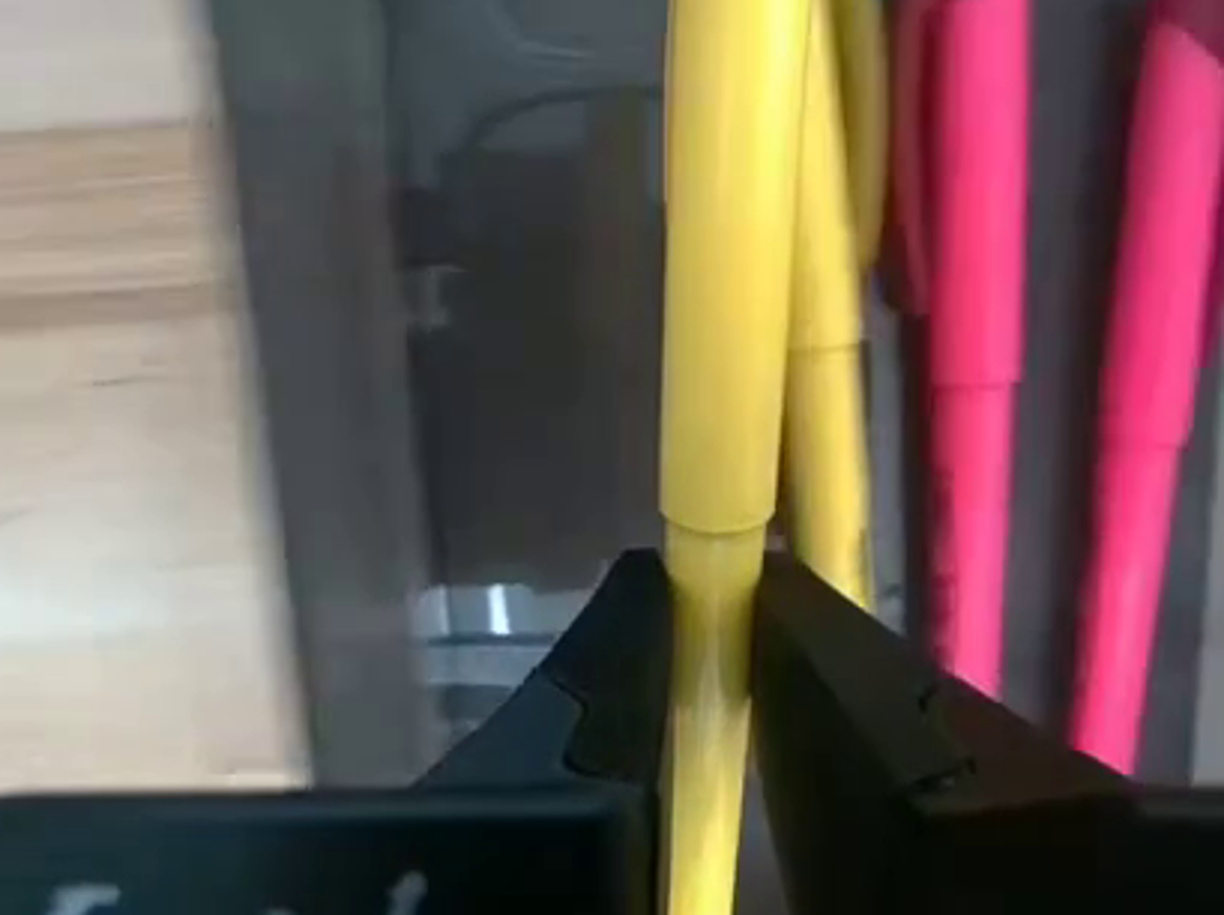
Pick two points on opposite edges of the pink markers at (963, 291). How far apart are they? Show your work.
True size ≈ 1.7 cm
Opposite edges: (895, 290), (1024, 293)
Size in the image = √((1024 − 895)² + (293 − 290)²) = 129 px
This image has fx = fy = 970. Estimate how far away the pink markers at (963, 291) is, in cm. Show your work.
Depth = focal length × true size / size in the image = 970 × 1.7 / 129 = 12.8 cm
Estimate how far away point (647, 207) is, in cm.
12.8
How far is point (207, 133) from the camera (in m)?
0.119
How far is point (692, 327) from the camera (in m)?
0.082
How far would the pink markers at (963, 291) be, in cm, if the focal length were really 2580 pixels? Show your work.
Depth = focal length × true size / size in the image = 2580 × 1.7 / 129 = 34.0 cm
